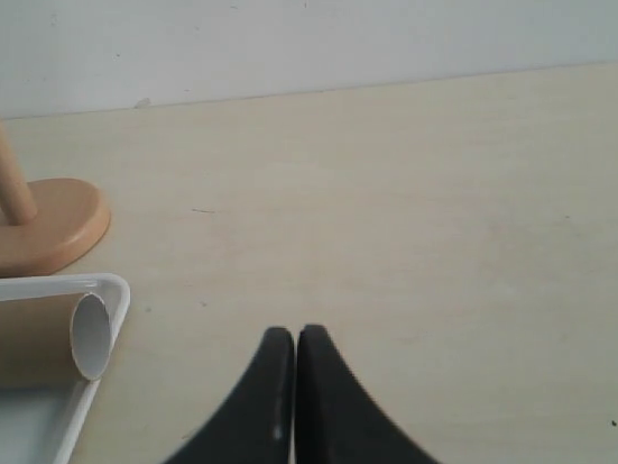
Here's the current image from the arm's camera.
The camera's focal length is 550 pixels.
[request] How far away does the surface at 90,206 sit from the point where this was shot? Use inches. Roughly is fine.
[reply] 18
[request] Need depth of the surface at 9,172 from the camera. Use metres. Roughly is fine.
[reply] 0.43
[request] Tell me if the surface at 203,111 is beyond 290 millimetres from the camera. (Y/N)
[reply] Y
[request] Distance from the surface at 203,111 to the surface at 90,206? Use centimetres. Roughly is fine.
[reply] 23
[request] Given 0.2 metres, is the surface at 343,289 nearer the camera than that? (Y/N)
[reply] N
